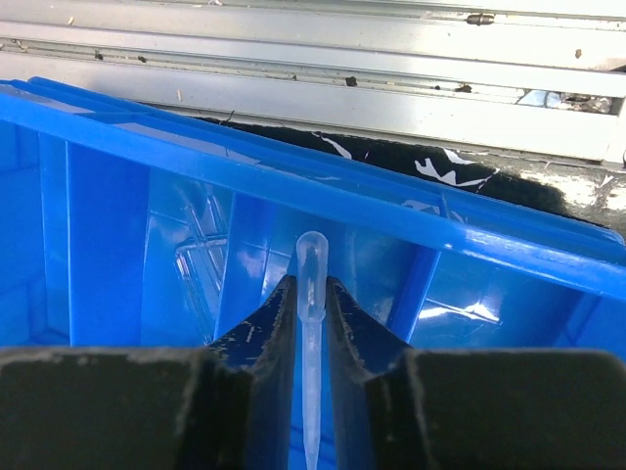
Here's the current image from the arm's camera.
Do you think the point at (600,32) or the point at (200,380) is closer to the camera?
The point at (200,380)
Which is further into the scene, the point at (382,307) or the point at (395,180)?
The point at (382,307)
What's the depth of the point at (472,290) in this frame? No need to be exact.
204 millimeters
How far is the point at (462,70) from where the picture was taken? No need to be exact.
189 millimeters
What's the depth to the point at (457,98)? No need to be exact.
192 millimeters
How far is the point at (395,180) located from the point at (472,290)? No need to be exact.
78 millimeters
